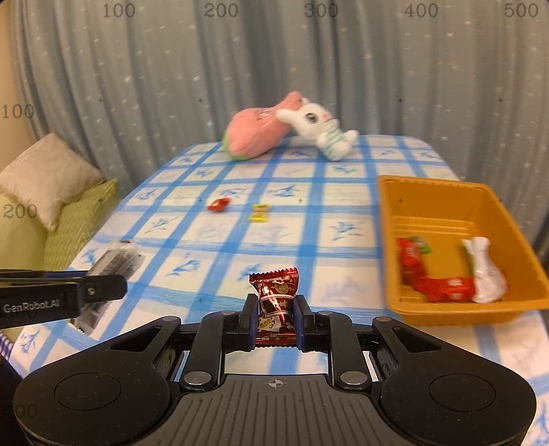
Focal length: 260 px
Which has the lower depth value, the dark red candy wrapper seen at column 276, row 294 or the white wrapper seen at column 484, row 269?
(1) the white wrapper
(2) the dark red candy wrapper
2
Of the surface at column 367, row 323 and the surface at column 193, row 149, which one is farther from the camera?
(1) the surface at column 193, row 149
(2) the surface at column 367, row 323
1
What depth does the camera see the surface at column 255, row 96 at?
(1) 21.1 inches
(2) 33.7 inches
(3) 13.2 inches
2
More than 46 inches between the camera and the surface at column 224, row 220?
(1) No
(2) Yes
1
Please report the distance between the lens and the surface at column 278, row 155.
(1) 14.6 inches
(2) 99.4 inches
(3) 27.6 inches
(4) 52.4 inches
3
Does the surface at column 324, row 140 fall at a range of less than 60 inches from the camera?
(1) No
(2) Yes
2
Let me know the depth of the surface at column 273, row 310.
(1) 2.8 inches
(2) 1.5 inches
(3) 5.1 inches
3
